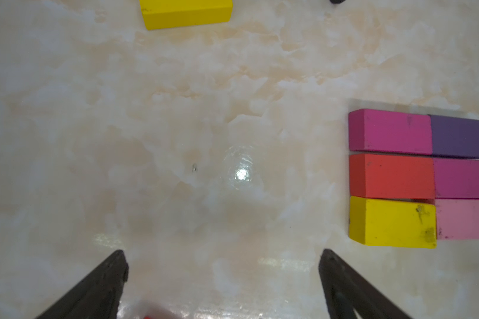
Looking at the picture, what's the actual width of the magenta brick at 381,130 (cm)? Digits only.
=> 2.9
